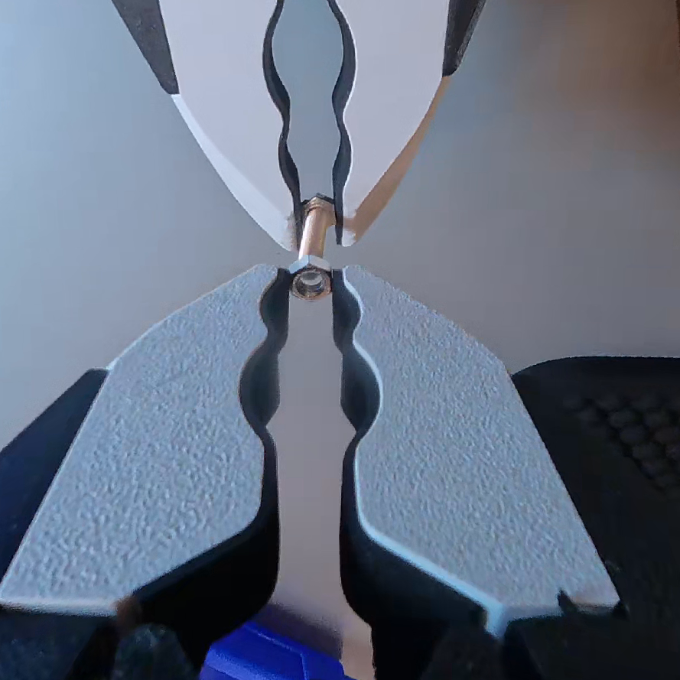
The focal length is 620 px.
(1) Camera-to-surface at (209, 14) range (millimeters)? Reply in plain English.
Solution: The distance between the lens and the surface at (209, 14) is 129 millimetres.
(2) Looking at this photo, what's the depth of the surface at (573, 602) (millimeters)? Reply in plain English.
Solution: In camera coordinates, the surface at (573, 602) has a depth of 67 millimetres.
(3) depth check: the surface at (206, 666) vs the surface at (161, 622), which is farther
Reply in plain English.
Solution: Of the surface at (206, 666) and the surface at (161, 622), the one farther from the camera is the surface at (206, 666).
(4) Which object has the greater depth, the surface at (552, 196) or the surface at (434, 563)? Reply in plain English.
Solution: Ranking the surface at (552, 196) and the surface at (434, 563) by depth, the farther comes out as the surface at (552, 196).
